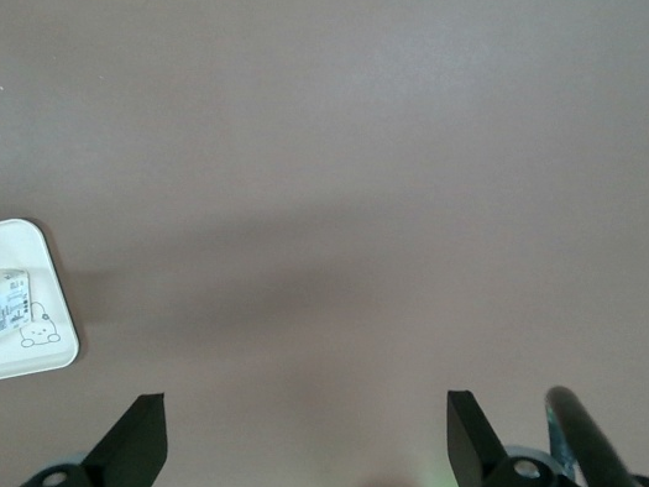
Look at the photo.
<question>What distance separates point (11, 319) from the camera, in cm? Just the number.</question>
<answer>64.4</answer>
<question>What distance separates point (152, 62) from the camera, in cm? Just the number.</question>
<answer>59.7</answer>
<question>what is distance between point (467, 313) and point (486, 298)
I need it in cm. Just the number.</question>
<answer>3.2</answer>
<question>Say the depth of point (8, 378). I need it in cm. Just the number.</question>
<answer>71.4</answer>
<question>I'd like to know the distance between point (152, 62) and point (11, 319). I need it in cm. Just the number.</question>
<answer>38.6</answer>
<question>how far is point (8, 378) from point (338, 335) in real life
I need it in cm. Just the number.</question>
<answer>48.9</answer>
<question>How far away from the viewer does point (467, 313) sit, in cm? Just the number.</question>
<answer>64.4</answer>
